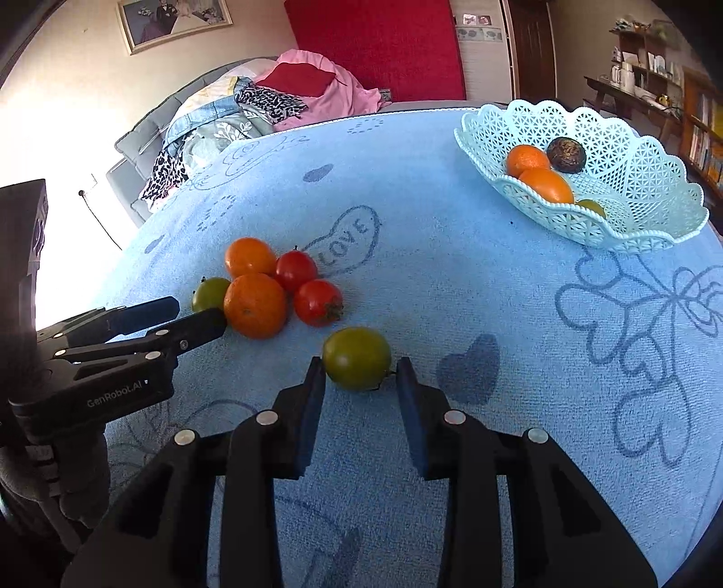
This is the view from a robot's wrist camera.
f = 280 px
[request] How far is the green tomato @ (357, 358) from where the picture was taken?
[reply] About 4.4 in.
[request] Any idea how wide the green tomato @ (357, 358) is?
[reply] About 1.2 in.
